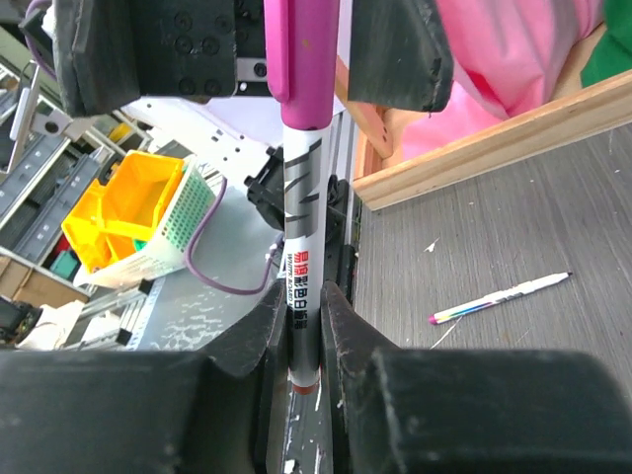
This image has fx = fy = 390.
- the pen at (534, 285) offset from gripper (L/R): Right by 20.4 cm.
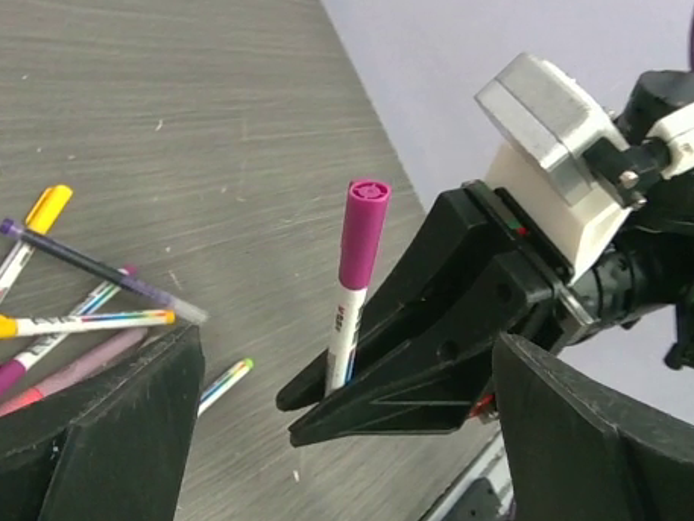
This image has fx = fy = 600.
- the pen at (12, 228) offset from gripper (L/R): Left by 20.0 cm.
